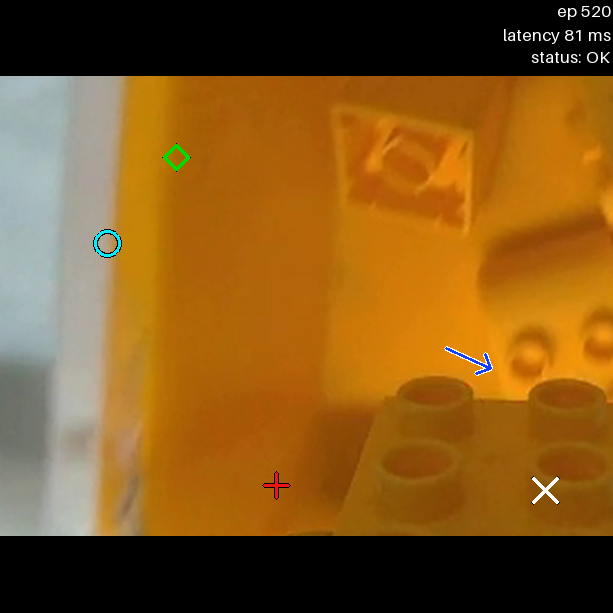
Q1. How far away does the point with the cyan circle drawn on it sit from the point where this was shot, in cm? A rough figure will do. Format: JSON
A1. {"value_cm": 15}

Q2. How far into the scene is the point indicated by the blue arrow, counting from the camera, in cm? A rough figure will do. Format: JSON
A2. {"value_cm": 21}

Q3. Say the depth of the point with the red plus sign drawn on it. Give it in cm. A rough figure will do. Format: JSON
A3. {"value_cm": 21}

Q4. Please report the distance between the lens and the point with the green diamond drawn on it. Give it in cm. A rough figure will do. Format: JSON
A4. {"value_cm": 16}

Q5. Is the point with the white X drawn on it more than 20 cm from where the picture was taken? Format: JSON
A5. {"value": false}

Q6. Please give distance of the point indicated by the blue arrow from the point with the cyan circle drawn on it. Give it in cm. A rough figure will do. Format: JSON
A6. {"value_cm": 10}

